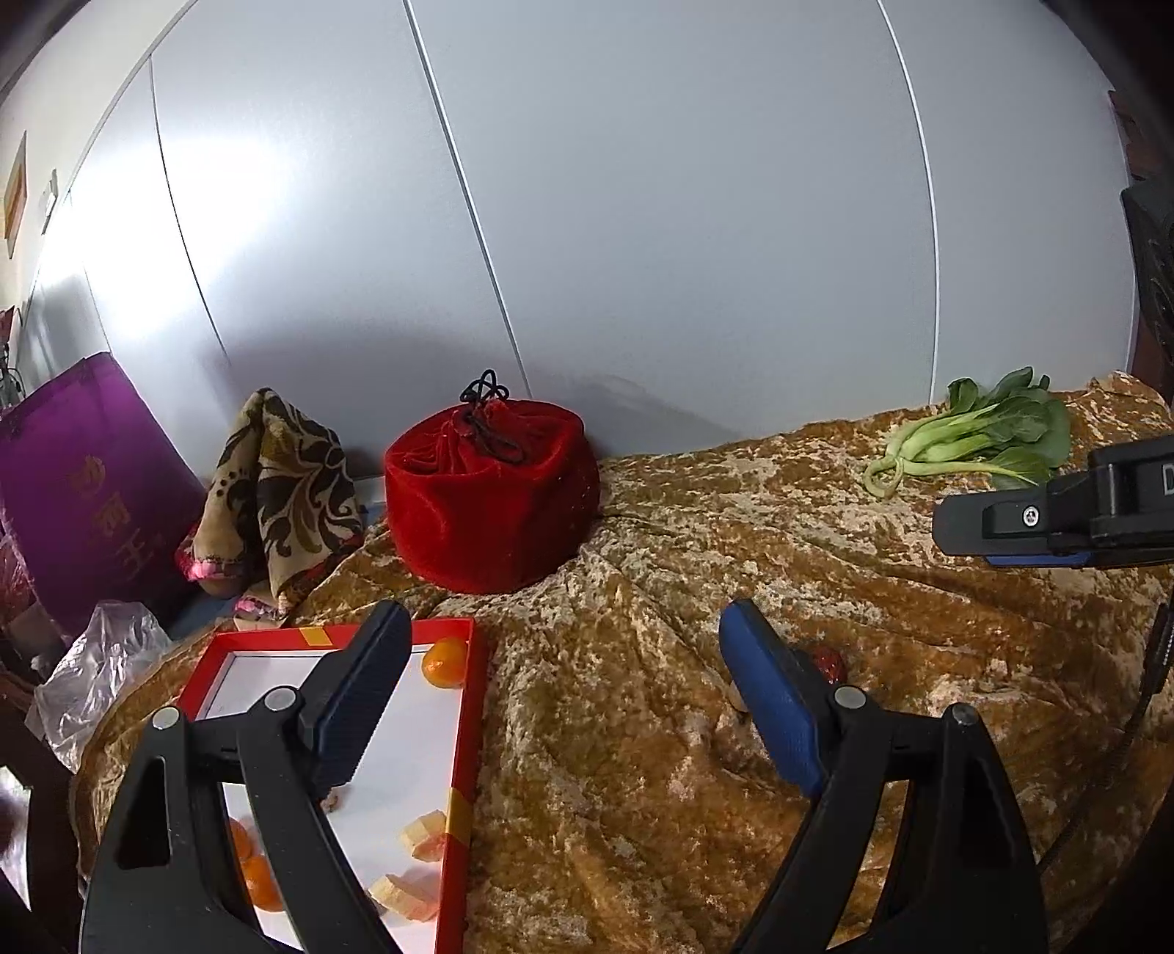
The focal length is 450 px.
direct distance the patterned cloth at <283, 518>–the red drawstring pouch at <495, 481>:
8.4 inches.
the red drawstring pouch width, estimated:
6.7 inches.
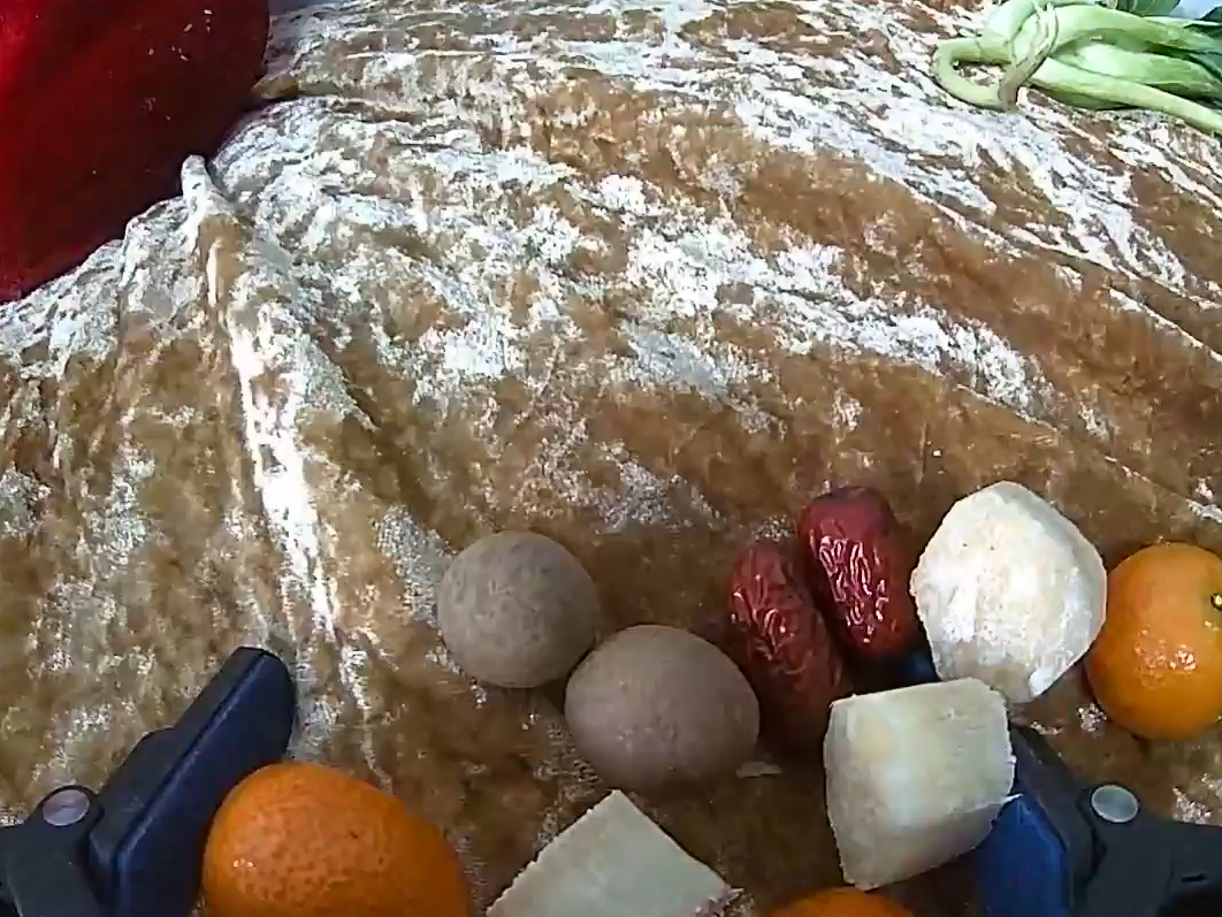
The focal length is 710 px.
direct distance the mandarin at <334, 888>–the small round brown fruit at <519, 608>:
1.7 inches.
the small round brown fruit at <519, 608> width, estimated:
0.9 inches.
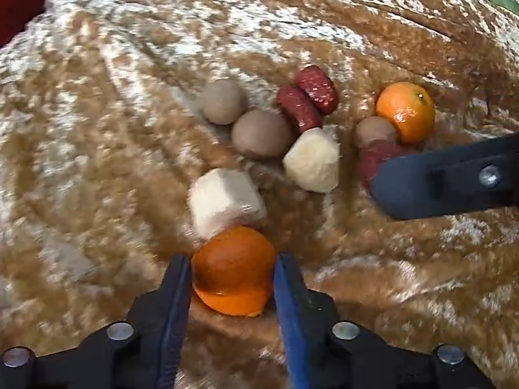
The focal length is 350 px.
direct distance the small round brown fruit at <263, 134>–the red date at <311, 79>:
1.7 inches.
